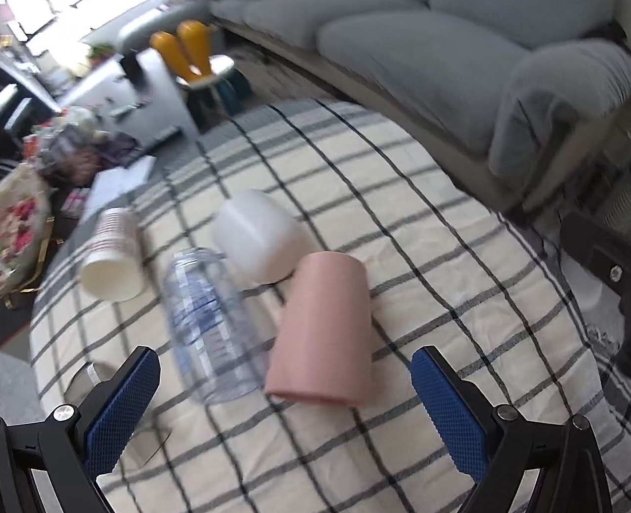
Looking at the point at (175, 300) and the point at (338, 163), the one further back is the point at (338, 163).
The camera sees the point at (409, 505) at a depth of 17.5 cm.
The estimated depth of the point at (67, 246) from the camera is 35.7 cm.
The point at (175, 300) lies at a distance from the point at (262, 53) of about 193.6 cm.
The distance between the lens and the point at (262, 53) is 161.4 cm.
Along the camera's viewing axis, the point at (149, 69) is 92.4 cm out.
Judging by eye, the point at (43, 164) is 55.2 cm from the camera.
